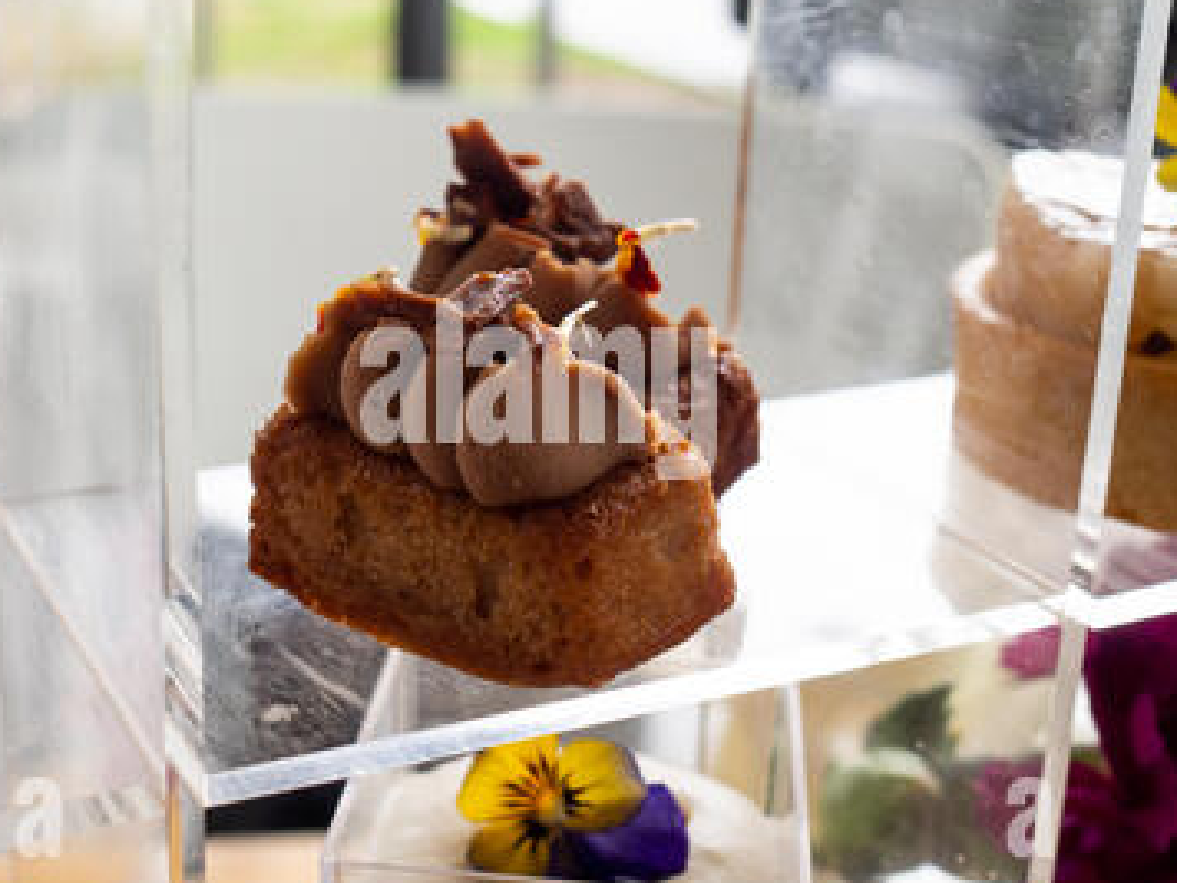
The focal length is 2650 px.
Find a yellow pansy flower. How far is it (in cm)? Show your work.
Position in the image: (543, 798)
Edge pixels: (474, 821), (636, 765)
Span in pixels = sqrt((636 - 474)^2 + (821 - 765)^2) = 171 px
Physical span: about 2.7 cm
Distance from the camera = focal length * physical span / span in pixels = 2650 * 2.7 / 171 = 41.8 cm
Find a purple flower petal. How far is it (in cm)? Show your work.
Position in the image: (636, 844)
Edge pixels: (576, 864), (686, 825)
Span in pixels = sqrt((686 - 576)^2 + (864 - 825)^2) = 117 px
Physical span: about 1.9 cm
Distance from the camera = focal length * physical span / span in pixels = 2650 * 1.9 / 117 = 43.0 cm
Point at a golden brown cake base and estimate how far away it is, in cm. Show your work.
Position in the image: (487, 560)
Edge pixels: (252, 517), (729, 603)
Span in pixels = sqrt((729 - 252)^2 + (603 - 517)^2) = 485 px
Physical span: about 6.9 cm
Distance from the camera = focal length * physical span / span in pixels = 2650 * 6.9 / 485 = 37.7 cm
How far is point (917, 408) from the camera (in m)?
0.495
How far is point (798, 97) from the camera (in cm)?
50.9
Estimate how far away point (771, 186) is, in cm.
52.4
